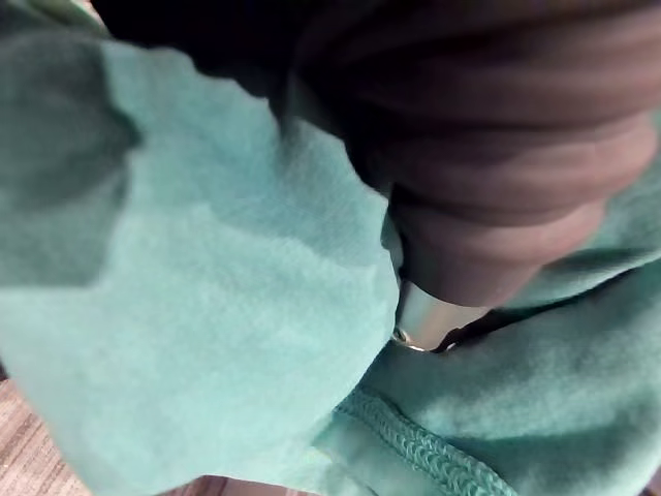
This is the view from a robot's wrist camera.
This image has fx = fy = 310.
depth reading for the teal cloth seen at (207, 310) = 6.0 cm
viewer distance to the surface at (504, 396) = 7.8 cm
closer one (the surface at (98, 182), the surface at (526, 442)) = The surface at (98, 182)
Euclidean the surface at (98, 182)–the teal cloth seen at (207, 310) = 2.8 cm
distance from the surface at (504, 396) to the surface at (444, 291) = 3.6 cm
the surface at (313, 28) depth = 5.3 cm
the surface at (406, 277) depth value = 6.9 cm
